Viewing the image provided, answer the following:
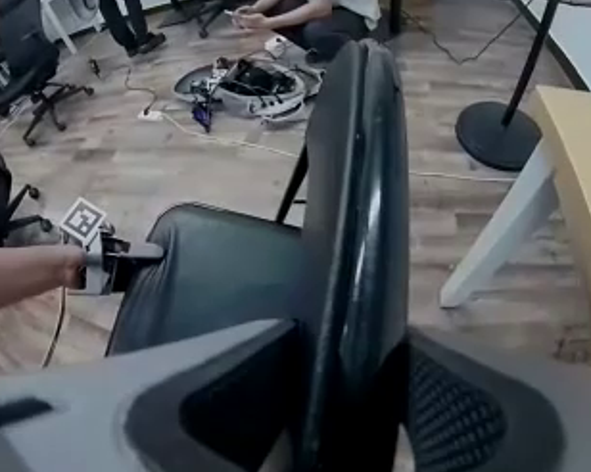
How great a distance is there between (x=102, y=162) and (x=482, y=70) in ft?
7.54

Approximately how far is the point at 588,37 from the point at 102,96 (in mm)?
3345

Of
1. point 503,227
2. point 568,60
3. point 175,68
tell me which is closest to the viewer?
point 503,227

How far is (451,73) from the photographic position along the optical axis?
129.7cm

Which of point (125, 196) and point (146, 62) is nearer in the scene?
point (125, 196)

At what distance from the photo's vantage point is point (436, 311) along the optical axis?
857 mm

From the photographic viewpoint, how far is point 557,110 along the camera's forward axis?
20.7 cm

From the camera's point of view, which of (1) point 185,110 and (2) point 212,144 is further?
(1) point 185,110

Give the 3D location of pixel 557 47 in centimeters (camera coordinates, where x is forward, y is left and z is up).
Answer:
(115.3, -167.1, 118.4)

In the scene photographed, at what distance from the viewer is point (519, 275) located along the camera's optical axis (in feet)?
2.69

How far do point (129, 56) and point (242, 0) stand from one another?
1160mm

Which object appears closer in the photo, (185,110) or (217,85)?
(217,85)

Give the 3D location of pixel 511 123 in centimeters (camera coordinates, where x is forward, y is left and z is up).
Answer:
(102.2, -97.3, 49.0)

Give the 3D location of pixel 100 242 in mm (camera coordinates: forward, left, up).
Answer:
(476, 340, -20)

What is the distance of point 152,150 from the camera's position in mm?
1501

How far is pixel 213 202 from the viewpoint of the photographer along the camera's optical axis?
1.24 metres

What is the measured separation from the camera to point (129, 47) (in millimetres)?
2112

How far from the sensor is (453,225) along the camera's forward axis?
95.6 cm

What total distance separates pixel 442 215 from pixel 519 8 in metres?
2.27

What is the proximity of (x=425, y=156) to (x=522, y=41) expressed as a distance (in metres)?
1.41

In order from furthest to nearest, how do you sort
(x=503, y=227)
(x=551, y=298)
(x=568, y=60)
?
(x=568, y=60) → (x=551, y=298) → (x=503, y=227)

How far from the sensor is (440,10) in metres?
1.64

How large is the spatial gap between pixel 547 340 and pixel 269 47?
215.3 centimetres
